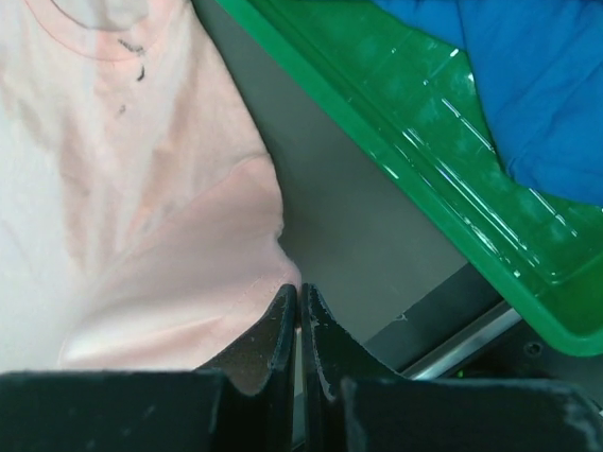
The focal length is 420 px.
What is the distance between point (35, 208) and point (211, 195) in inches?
7.06

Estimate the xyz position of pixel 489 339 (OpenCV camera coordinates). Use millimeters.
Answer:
(123, 74, 267)

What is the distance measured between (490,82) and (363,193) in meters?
0.100

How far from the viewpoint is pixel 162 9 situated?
29.0cm

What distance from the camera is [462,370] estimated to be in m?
0.270

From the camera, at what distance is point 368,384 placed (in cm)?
3.4

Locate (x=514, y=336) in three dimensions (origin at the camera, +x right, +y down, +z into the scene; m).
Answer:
(0.136, 0.071, 0.259)

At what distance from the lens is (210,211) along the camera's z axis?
310mm

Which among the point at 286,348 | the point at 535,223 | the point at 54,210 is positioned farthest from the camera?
the point at 54,210

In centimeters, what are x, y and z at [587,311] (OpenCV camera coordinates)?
(15.3, 4.6, 21.6)

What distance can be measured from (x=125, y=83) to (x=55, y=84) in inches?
2.65

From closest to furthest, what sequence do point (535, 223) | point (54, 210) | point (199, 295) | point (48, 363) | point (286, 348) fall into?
1. point (286, 348)
2. point (535, 223)
3. point (199, 295)
4. point (54, 210)
5. point (48, 363)

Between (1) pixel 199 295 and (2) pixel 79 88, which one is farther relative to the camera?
(2) pixel 79 88

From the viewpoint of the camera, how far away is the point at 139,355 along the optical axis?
291 mm

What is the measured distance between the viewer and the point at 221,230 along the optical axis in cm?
30.5

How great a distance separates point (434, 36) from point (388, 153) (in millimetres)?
84

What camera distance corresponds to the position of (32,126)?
34.9cm

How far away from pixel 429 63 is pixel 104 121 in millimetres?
243

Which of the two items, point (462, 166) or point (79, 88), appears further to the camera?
point (79, 88)

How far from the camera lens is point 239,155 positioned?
0.976ft

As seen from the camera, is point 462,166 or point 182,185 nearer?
point 462,166

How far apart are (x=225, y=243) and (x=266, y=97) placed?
0.106 meters

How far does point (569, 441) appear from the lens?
3.1 centimetres
